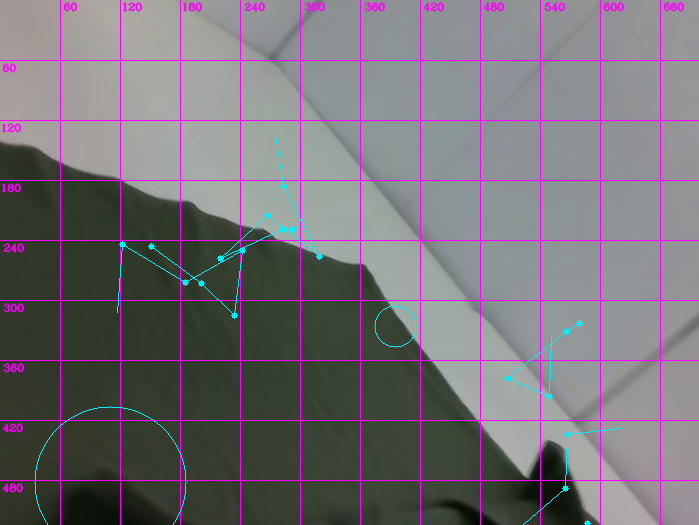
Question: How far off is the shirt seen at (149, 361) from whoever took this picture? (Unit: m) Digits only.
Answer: 0.386

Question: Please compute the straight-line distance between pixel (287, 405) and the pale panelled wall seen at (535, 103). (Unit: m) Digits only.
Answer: 0.733

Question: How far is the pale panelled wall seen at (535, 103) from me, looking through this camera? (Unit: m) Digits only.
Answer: 1.062

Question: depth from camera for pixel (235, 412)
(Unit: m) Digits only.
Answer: 0.410

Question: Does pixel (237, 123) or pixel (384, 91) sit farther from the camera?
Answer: pixel (384, 91)

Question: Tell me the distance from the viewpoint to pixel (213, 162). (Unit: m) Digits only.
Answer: 0.705

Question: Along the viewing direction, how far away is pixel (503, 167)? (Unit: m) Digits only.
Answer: 1.068

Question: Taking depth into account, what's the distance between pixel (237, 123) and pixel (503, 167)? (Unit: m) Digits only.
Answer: 0.387

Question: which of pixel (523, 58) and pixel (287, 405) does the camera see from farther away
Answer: pixel (523, 58)

